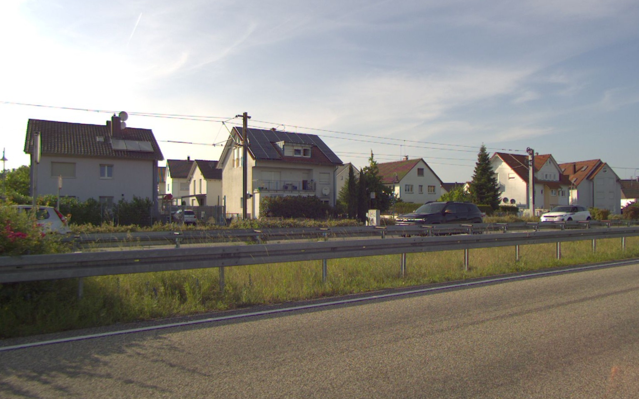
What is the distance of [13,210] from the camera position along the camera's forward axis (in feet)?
19.1

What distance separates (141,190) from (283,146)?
16261mm

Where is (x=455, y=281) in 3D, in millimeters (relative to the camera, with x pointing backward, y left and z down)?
(-7579, -2442, 1430)

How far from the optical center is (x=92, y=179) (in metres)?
35.5

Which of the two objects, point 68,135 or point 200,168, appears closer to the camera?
point 68,135

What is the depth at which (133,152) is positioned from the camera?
37.1 meters

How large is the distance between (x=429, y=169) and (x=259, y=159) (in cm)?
3786

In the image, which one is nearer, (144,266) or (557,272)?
(144,266)

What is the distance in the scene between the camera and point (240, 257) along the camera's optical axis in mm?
6286

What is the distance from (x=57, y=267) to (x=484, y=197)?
62.7 metres

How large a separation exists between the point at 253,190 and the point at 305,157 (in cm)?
737

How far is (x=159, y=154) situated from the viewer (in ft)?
126

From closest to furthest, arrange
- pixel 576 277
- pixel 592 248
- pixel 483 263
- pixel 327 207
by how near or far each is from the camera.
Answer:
pixel 576 277 < pixel 483 263 < pixel 592 248 < pixel 327 207

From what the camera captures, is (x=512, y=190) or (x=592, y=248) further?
(x=512, y=190)

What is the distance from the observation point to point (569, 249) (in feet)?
40.4

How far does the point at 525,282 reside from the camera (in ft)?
25.3

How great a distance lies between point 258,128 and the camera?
164 feet

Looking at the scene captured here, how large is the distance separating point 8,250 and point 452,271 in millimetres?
7763

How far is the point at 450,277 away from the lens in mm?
7951

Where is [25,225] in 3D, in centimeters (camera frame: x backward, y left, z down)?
(-569, 425, 35)

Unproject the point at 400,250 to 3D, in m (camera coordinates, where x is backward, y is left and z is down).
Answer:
(-8.64, -1.66, 1.03)

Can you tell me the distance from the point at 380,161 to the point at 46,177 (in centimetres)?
5620

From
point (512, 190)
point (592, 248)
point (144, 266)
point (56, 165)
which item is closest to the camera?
point (144, 266)
